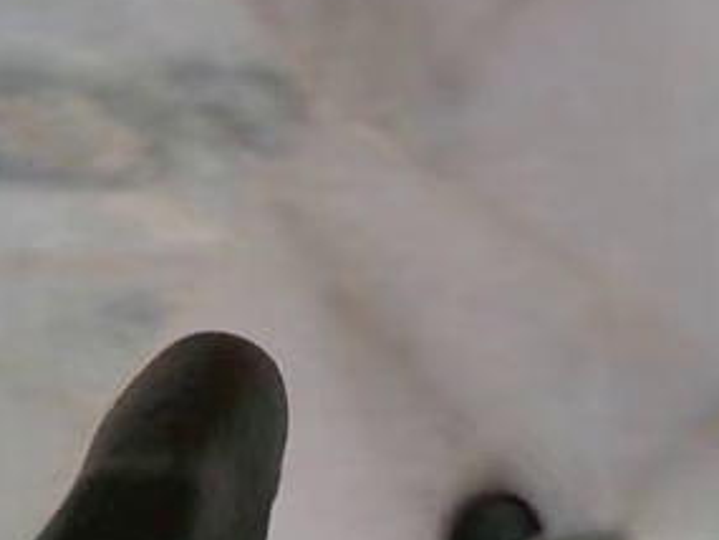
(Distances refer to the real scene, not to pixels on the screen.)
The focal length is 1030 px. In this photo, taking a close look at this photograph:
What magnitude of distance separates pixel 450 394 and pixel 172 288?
0.183 metres

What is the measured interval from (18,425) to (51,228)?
0.124m

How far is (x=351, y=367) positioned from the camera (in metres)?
0.628

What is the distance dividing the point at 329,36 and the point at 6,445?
1.061 ft

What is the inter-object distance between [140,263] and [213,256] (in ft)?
0.150

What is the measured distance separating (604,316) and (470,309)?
8.2 centimetres

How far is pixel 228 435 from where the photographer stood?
8.8 cm

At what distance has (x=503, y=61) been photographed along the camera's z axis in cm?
62.8

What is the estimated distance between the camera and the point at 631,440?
23.97 inches

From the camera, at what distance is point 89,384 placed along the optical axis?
0.643 m

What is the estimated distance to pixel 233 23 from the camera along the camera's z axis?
2.115 ft

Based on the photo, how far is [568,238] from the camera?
619mm

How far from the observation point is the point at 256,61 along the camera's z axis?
25.28 inches

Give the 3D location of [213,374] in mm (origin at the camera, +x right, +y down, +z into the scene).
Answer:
(-14, 10, 97)

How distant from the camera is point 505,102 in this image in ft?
2.056

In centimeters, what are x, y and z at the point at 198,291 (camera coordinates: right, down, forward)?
(-9.9, 1.4, 63.9)

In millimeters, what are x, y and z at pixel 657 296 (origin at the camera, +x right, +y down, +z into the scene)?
(183, 16, 612)

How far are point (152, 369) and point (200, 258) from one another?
546 millimetres
